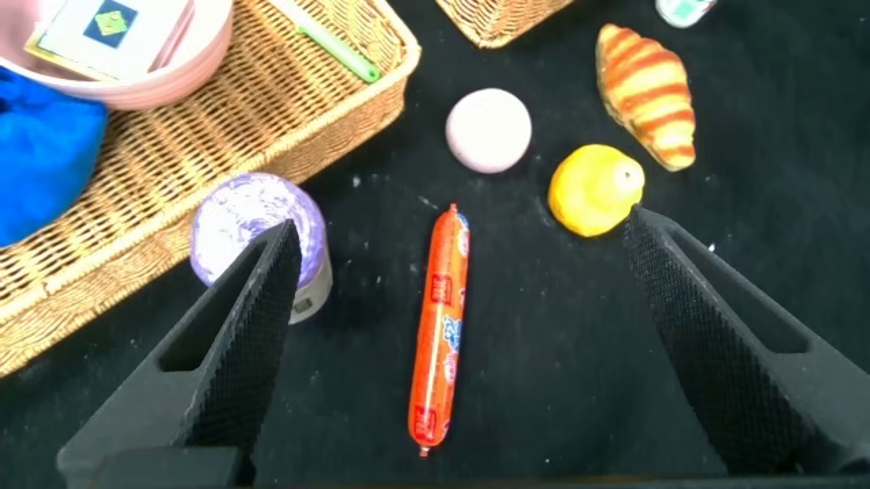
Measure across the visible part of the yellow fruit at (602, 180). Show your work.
Physical span ≈ 7.1 cm
Edge pixels: (561, 222), (627, 156)
Apparent span = √((627 − 561)² + (222 − 156)²) = 93 px
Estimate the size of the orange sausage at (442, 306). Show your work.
Physical span ≈ 17.6 cm
Edge pixels: (424, 456), (455, 206)
Apparent span = √((455 − 424)² + (456 − 206)²) = 252 px
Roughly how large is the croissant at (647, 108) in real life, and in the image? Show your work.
Physical span ≈ 12.3 cm
Edge pixels: (632, 32), (658, 161)
Apparent span = √((658 − 632)² + (161 − 32)²) = 132 px
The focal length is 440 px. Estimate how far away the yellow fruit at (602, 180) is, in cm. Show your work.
Depth = focal length × physical span ÷ apparent span = 440 × 7.1 ÷ 93 = 33.6 cm
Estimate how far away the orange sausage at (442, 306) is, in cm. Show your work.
Depth = focal length × physical span ÷ apparent span = 440 × 17.6 ÷ 252 = 30.7 cm
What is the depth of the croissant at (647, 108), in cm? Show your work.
Depth = focal length × physical span ÷ apparent span = 440 × 12.3 ÷ 132 = 41.0 cm
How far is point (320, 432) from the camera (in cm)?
29.2
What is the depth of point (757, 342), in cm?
8.1
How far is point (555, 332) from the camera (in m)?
0.346
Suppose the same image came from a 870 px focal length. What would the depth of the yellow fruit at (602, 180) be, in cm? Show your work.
Depth = focal length × physical span ÷ apparent span = 870 × 7.1 ÷ 93 = 66.4 cm
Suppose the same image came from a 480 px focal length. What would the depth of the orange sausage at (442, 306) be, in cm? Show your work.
Depth = focal length × physical span ÷ apparent span = 480 × 17.6 ÷ 252 = 33.5 cm
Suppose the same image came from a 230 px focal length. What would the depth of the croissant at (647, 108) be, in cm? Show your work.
Depth = focal length × physical span ÷ apparent span = 230 × 12.3 ÷ 132 = 21.4 cm
